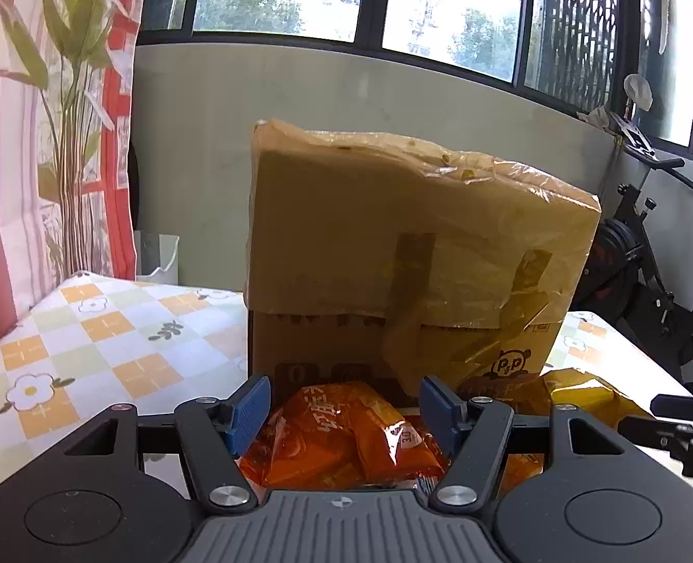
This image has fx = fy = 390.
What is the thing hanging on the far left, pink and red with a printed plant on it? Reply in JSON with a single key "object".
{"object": "curtain"}
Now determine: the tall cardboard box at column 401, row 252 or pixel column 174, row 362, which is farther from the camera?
pixel column 174, row 362
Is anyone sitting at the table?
No, nobody is there.
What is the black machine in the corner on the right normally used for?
Exercising by pedaling
